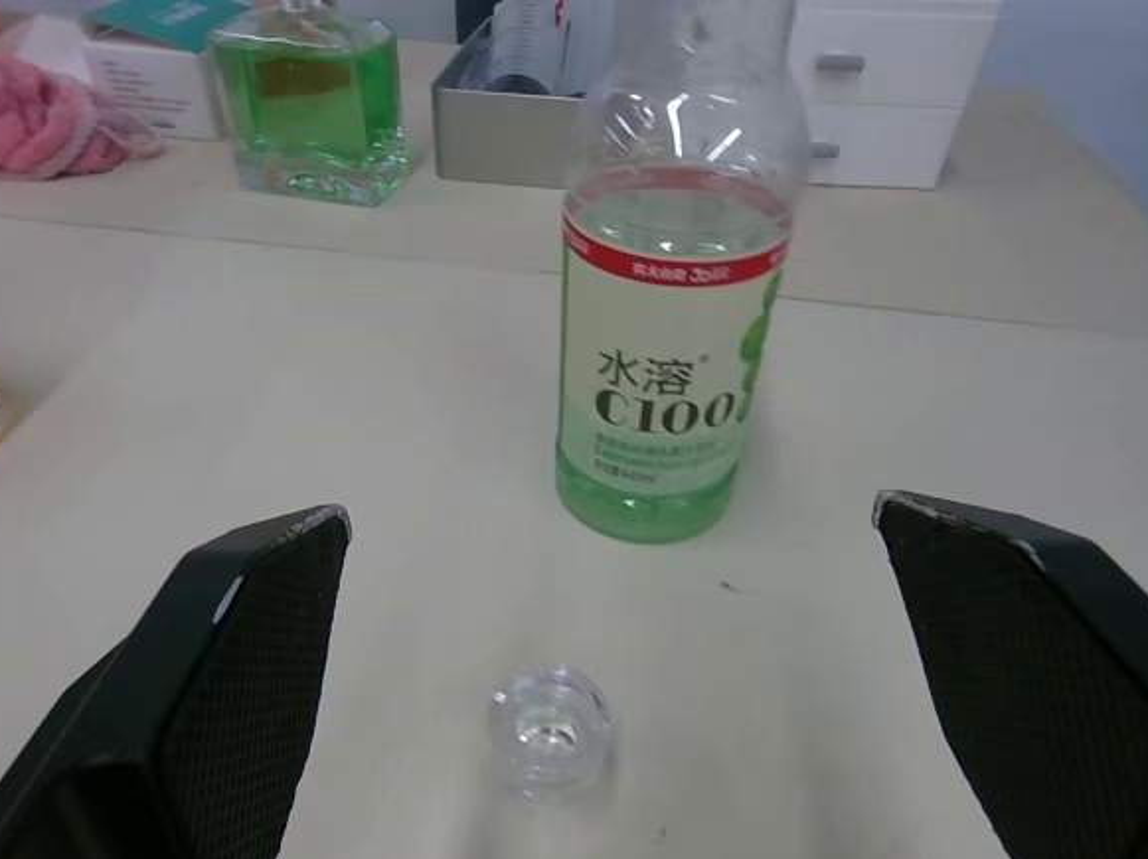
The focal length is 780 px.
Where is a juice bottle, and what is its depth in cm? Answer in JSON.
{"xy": [668, 338], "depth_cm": 21.0}
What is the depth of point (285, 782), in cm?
7.8
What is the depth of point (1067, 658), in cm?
6.6
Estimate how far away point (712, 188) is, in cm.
18.7
